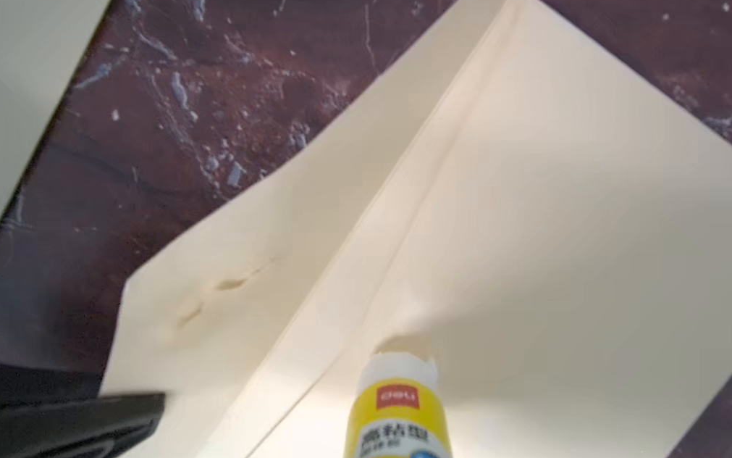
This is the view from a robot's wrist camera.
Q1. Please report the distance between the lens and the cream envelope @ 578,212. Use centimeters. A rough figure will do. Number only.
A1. 14

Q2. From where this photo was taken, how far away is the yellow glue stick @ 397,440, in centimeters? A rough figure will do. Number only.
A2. 10

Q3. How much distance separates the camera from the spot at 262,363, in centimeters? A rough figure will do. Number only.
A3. 16

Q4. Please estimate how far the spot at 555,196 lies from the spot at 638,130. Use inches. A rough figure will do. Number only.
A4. 1

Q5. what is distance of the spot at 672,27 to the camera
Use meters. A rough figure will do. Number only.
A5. 0.14

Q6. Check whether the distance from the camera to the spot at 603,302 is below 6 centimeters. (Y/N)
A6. N

